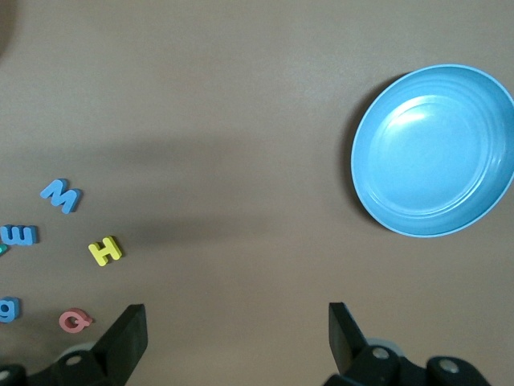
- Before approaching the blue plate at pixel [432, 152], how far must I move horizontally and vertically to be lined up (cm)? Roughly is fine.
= right: 22; up: 9
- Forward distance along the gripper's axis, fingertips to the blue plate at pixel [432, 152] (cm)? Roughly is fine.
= 22
